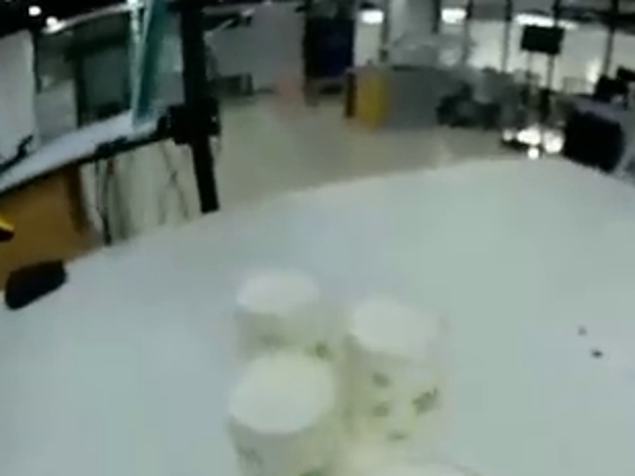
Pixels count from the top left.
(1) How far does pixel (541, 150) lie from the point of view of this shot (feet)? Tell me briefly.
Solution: Pixel (541, 150) sits about 13.5 ft away.
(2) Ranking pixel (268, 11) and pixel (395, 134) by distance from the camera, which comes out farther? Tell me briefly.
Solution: Pixel (268, 11) is farther.
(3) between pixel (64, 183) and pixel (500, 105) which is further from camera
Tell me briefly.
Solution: Pixel (500, 105), by depth.
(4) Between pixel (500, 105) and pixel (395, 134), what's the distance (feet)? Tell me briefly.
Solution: About 4.3 ft, straight-line.
